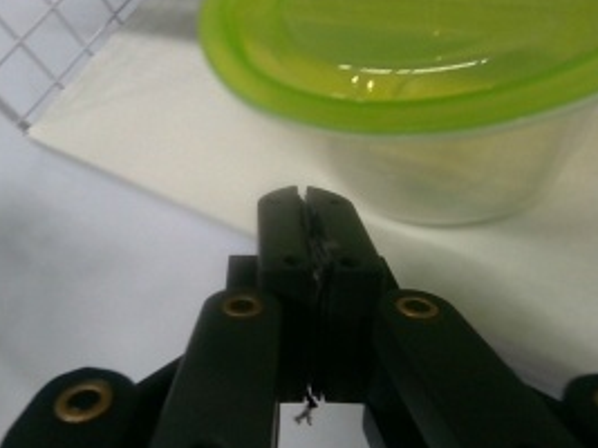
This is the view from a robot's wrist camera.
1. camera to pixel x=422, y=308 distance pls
Approximately 7.7cm.
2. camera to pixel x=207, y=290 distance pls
Approximately 16.8cm.
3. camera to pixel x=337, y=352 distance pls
Approximately 8.2cm.
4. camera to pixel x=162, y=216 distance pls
Approximately 19.2cm.
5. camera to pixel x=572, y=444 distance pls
Approximately 5.3cm.
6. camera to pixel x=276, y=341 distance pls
Approximately 6.6cm.
